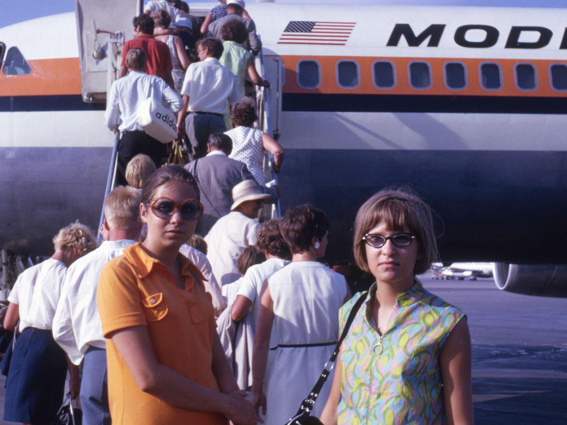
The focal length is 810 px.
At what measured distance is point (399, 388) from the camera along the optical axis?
94.9 inches

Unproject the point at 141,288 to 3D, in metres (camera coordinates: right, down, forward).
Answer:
(-0.47, 0.25, 2.67)

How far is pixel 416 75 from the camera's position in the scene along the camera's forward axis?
10289 millimetres

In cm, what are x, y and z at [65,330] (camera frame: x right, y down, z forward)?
(-121, 66, 446)

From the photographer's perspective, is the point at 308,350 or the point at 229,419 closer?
the point at 229,419

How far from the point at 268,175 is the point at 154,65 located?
174 centimetres

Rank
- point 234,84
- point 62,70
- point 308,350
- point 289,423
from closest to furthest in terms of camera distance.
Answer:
point 289,423, point 308,350, point 234,84, point 62,70

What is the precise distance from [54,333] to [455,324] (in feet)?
9.06

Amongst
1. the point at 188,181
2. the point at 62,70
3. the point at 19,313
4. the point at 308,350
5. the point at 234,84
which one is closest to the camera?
the point at 188,181

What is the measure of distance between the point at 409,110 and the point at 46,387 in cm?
636

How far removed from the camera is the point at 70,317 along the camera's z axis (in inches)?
174

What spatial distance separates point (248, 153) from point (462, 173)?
13.9 feet

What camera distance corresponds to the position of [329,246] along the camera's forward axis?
34.4ft

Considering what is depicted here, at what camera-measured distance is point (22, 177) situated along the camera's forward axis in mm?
9859

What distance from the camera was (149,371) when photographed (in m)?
2.55

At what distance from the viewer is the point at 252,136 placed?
6.88m

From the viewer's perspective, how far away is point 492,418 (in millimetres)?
8018

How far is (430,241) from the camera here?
8.67 feet

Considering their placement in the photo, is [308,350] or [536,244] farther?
[536,244]

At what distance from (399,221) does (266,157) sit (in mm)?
5804

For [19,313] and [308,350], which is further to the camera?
[19,313]

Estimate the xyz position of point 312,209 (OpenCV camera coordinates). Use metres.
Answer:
(0.15, -0.02, 4.28)

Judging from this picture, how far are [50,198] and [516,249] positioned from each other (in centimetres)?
607
